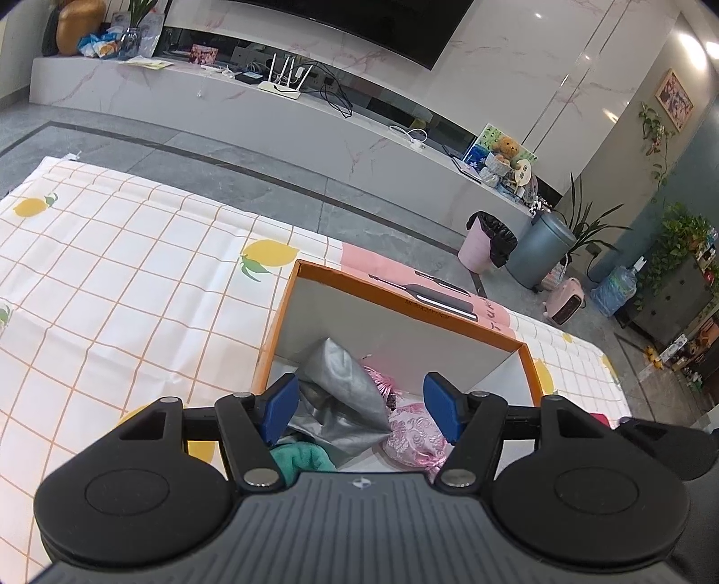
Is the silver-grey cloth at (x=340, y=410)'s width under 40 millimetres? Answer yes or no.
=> No.
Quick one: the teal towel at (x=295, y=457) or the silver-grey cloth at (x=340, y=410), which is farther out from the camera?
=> The silver-grey cloth.
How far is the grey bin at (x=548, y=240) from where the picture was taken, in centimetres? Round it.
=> Around 152 centimetres.
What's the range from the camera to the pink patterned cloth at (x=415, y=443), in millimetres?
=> Around 260 millimetres.
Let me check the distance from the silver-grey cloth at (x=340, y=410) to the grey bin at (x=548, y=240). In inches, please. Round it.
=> Around 65 inches.
